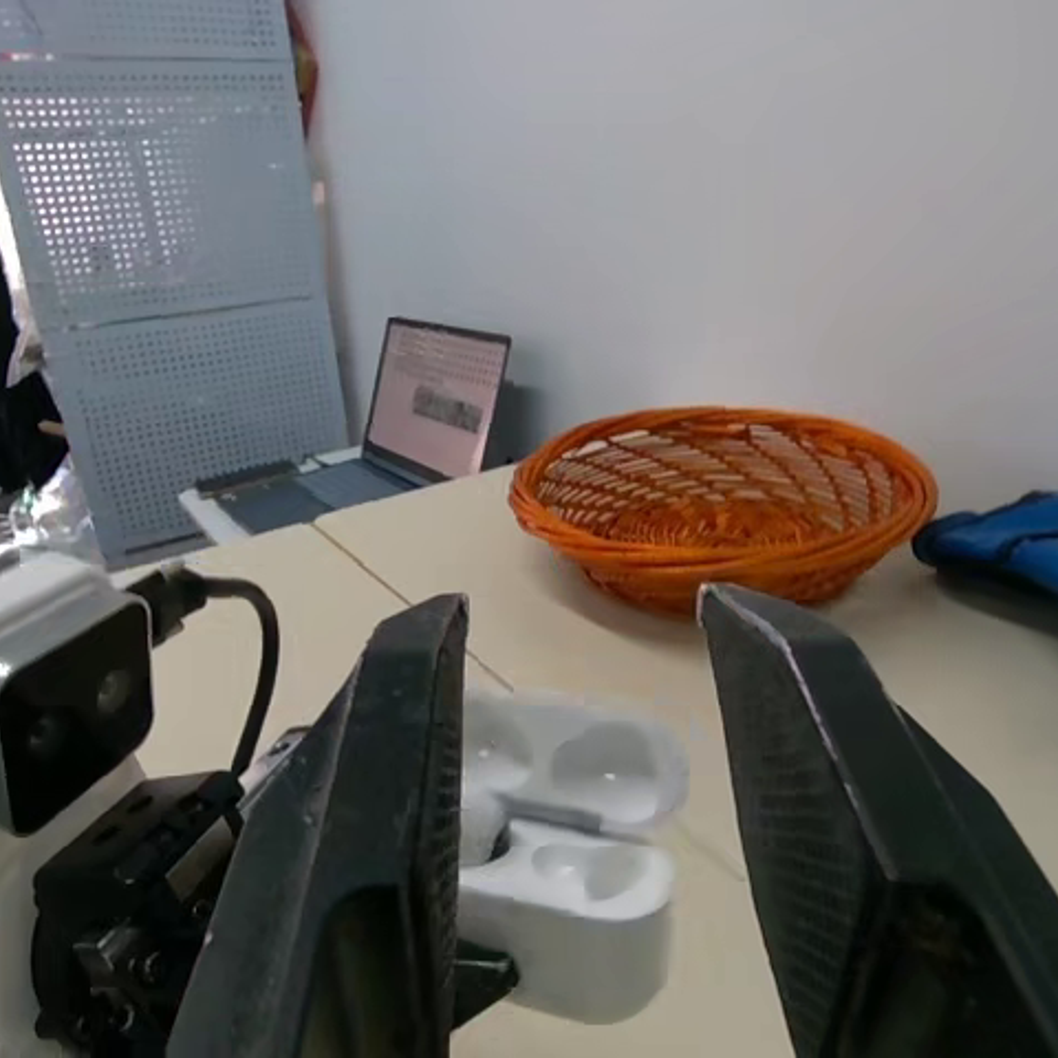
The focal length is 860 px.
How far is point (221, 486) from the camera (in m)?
1.259
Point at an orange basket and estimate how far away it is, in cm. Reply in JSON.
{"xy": [668, 501], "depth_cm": 69.7}
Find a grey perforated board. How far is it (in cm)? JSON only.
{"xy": [157, 186], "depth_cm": 133.0}
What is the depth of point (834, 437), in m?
0.653
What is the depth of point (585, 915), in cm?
13.5
